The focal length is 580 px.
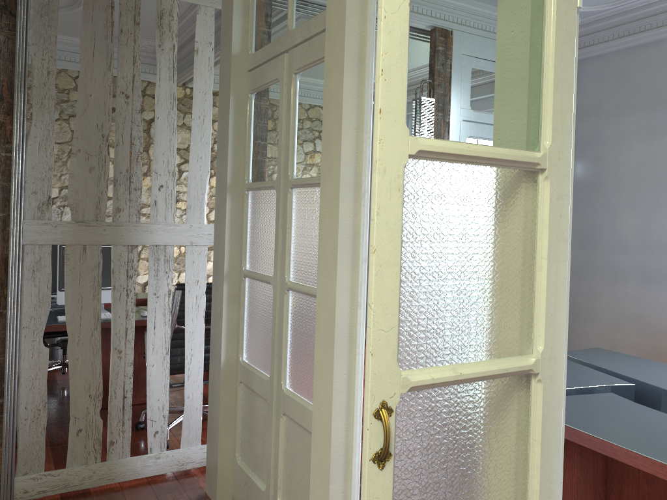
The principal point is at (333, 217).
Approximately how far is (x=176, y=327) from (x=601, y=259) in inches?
124

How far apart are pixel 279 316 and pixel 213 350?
0.68 meters

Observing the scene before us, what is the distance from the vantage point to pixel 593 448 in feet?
7.26

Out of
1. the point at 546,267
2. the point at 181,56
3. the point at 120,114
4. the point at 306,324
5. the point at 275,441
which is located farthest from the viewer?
the point at 181,56

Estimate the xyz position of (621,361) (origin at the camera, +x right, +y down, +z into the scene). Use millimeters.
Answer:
(1710, 856, 3429)

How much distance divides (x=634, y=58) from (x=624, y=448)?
10.2ft

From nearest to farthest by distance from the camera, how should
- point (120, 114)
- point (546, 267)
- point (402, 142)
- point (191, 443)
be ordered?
point (402, 142)
point (546, 267)
point (120, 114)
point (191, 443)

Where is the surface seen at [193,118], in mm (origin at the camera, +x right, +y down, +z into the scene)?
(-778, -551, 3210)

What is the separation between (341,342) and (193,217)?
1583 millimetres

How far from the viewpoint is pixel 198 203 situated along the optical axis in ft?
10.6

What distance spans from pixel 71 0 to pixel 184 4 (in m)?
0.83

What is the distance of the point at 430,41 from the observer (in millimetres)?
1076

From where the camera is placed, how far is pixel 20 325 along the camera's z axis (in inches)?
110

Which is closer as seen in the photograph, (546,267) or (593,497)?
(546,267)

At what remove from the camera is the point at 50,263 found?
2865 mm

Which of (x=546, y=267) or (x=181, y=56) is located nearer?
(x=546, y=267)

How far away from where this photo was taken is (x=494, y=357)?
1.17 meters

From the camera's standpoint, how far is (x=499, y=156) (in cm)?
115

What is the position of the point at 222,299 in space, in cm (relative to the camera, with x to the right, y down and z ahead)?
(-55, 41, 288)

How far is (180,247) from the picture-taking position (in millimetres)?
6062

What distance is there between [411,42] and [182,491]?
279cm

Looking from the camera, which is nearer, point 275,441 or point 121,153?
point 275,441

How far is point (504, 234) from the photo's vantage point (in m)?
1.18
